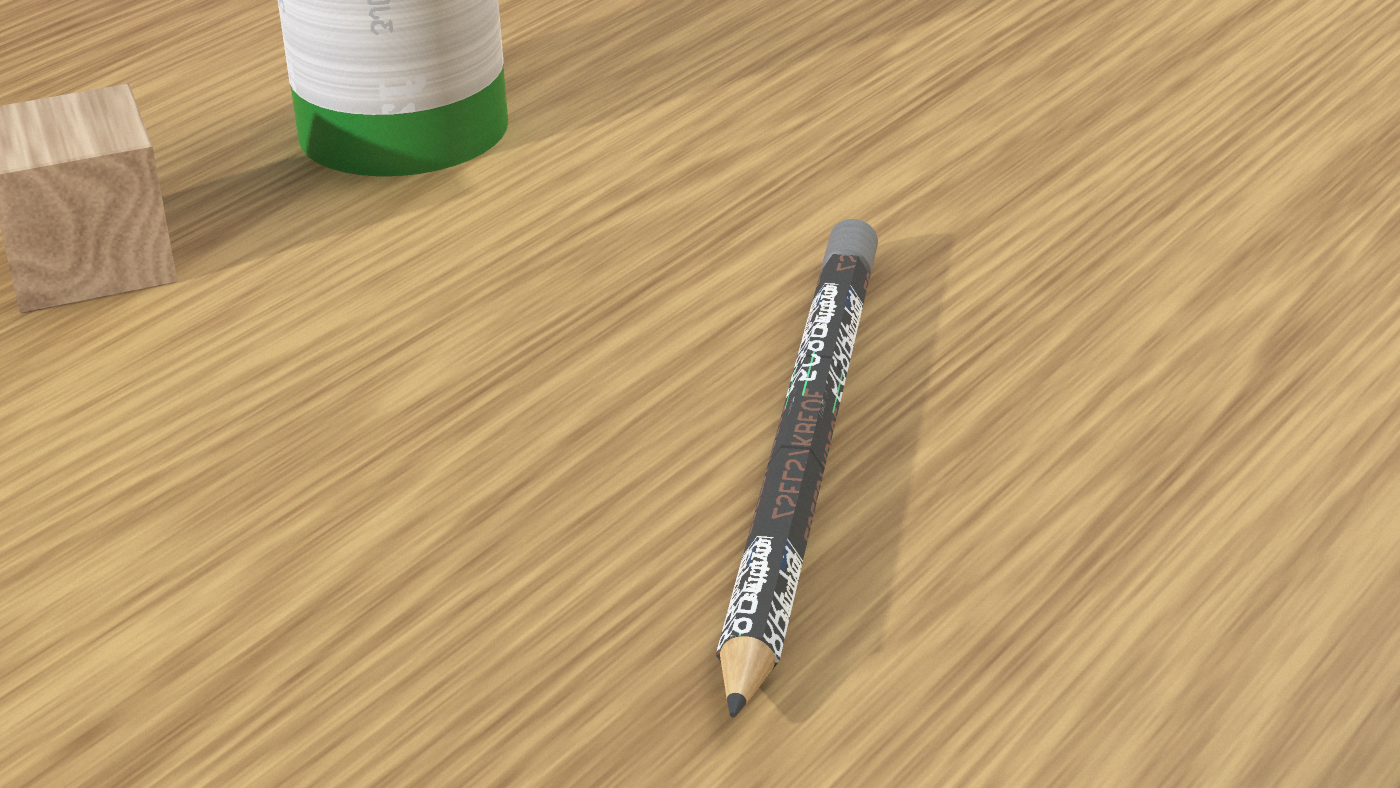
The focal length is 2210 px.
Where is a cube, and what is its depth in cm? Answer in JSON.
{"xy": [81, 199], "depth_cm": 43.2}
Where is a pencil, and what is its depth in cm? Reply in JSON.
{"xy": [795, 468], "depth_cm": 37.0}
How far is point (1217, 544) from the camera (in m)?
0.364
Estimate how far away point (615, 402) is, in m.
0.406
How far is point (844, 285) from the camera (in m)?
0.421
